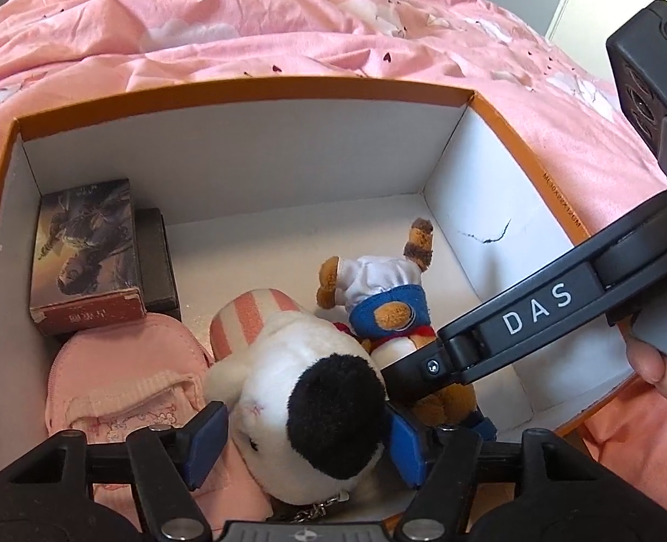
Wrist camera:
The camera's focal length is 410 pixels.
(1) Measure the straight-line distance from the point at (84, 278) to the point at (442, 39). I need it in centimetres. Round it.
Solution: 83
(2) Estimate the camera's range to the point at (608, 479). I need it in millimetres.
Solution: 62
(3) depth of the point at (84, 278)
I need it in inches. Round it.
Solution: 7
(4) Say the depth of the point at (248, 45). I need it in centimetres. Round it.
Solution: 47
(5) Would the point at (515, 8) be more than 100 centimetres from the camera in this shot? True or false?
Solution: True
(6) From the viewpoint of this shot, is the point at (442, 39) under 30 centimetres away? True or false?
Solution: False
